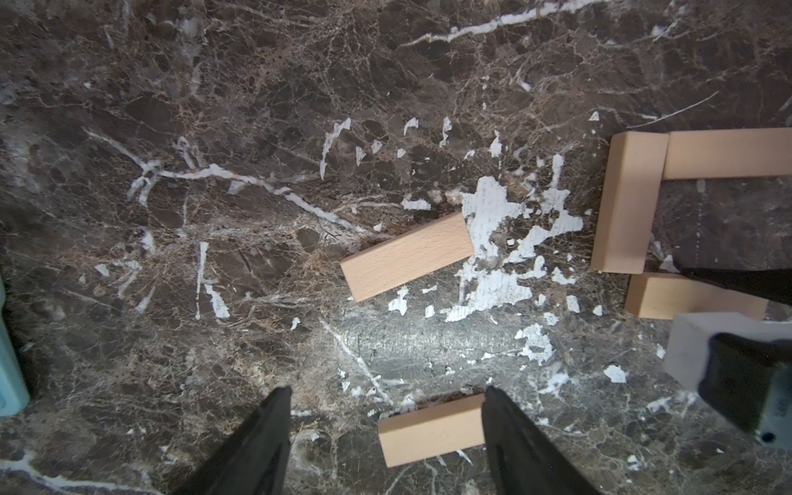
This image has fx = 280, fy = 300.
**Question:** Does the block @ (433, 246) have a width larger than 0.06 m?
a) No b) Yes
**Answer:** a

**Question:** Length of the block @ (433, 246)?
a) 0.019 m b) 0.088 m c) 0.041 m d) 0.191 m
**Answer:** b

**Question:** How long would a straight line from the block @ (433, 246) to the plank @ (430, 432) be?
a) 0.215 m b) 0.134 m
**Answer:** b

